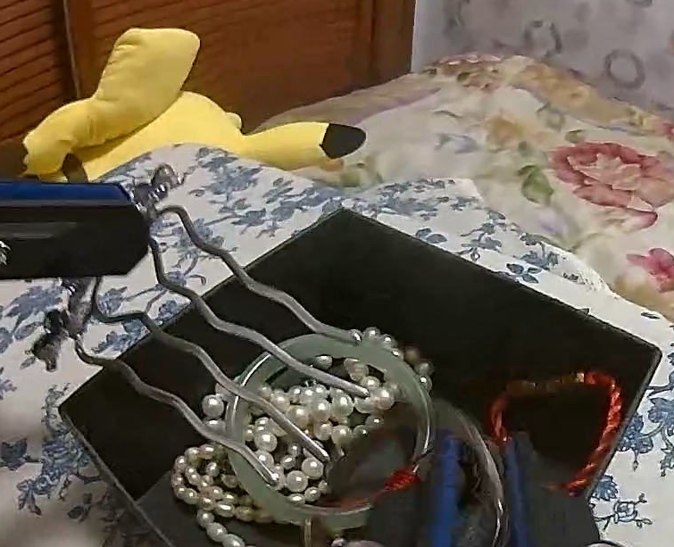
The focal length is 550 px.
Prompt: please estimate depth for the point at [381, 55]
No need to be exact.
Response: Roughly 135 centimetres from the viewpoint.

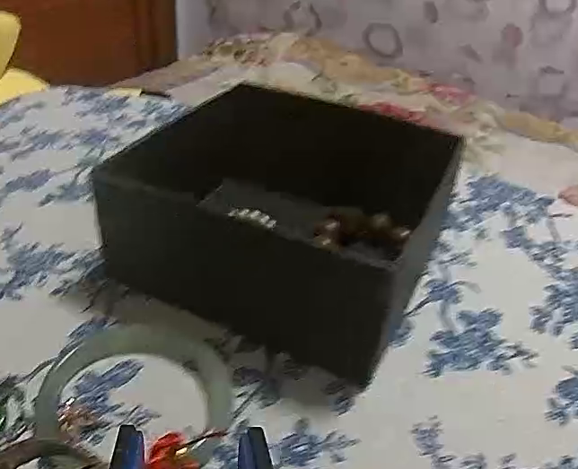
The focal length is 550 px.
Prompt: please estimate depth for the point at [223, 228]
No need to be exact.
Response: Roughly 20 centimetres from the viewpoint.

